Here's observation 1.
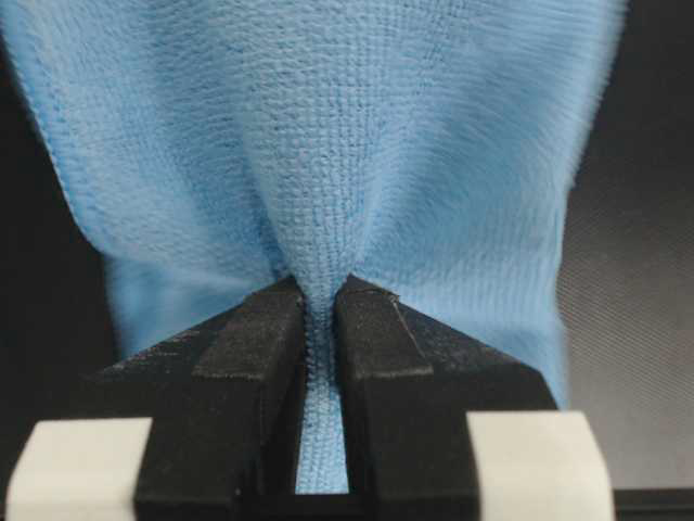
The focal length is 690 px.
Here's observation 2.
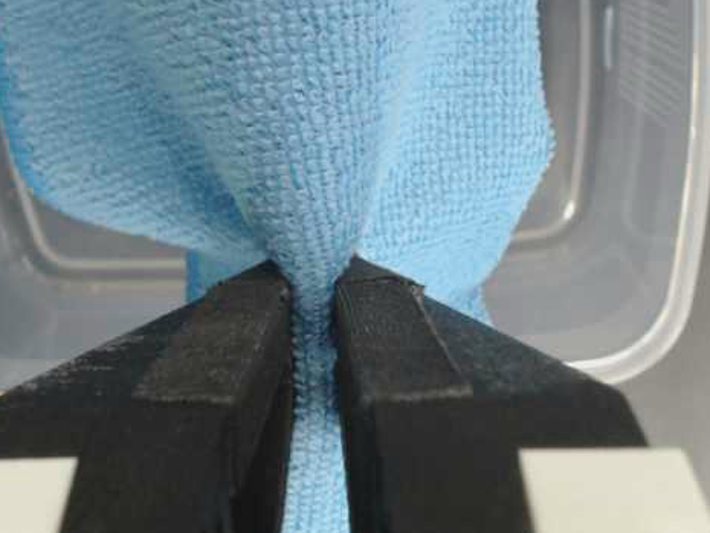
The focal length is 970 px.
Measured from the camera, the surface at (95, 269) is 27.8 centimetres away.
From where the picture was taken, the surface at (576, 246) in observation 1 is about 18.6 centimetres away.
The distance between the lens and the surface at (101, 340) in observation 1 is 17.6 centimetres.
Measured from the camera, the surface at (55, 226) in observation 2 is 27.8 centimetres away.
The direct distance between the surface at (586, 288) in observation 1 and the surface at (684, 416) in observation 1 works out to 5.0 centimetres.
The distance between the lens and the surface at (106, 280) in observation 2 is 27.8 centimetres.
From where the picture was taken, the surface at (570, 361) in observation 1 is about 19.4 centimetres away.
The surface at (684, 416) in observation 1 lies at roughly 19.7 centimetres from the camera.
